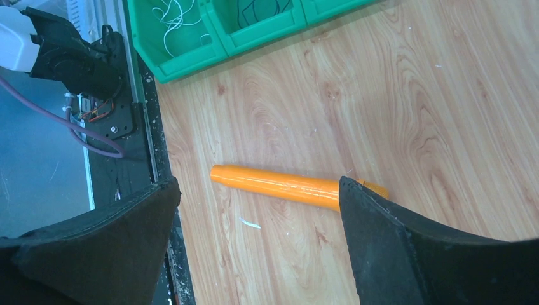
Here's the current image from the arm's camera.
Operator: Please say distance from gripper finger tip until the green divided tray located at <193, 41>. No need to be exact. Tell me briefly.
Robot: 0.38 meters, roughly.
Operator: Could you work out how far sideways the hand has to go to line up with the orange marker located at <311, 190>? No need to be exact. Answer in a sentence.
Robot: I'd say 0.06 meters right.
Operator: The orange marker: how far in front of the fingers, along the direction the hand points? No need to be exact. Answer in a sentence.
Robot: I'd say 0.10 meters.
